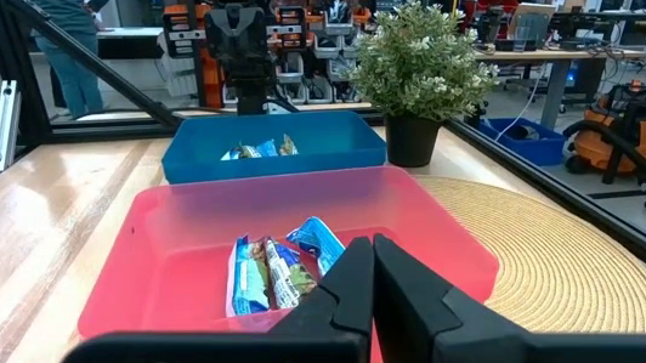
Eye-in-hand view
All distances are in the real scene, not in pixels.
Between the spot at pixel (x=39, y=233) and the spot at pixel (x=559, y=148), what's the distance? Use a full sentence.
The spot at pixel (x=559, y=148) lies at a distance from the spot at pixel (x=39, y=233) of about 2.728m.

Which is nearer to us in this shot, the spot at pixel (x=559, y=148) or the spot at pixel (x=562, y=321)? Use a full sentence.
Out of the spot at pixel (x=559, y=148) and the spot at pixel (x=562, y=321), closest to the camera is the spot at pixel (x=562, y=321).

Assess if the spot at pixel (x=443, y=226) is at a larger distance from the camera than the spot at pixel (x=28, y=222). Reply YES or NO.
NO

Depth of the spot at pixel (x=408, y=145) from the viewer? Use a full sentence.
The depth of the spot at pixel (x=408, y=145) is 0.548m.

